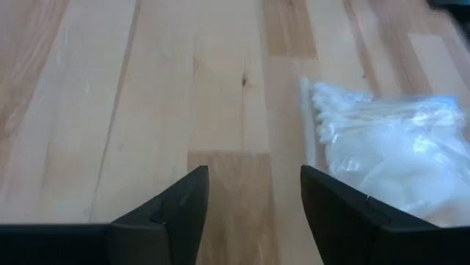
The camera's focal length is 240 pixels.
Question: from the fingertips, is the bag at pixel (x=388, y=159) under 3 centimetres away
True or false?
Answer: false

